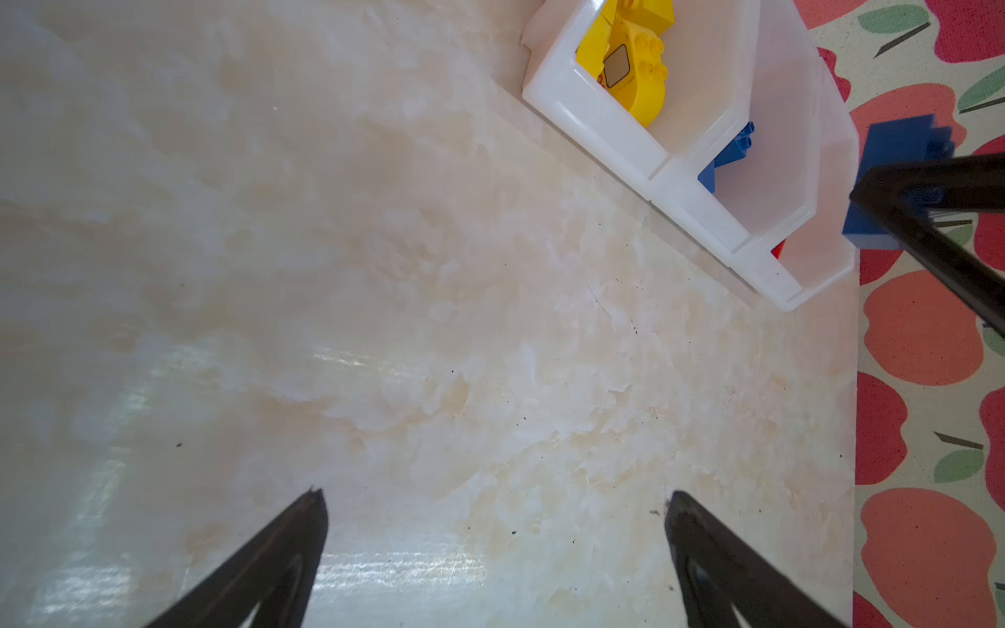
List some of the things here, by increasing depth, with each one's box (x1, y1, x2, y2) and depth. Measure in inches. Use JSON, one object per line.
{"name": "yellow toy block", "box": [576, 0, 617, 77], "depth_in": 8.4}
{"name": "yellow toy block", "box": [602, 13, 667, 127], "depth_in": 8.9}
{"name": "white plastic bin", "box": [523, 0, 858, 310], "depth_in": 11.4}

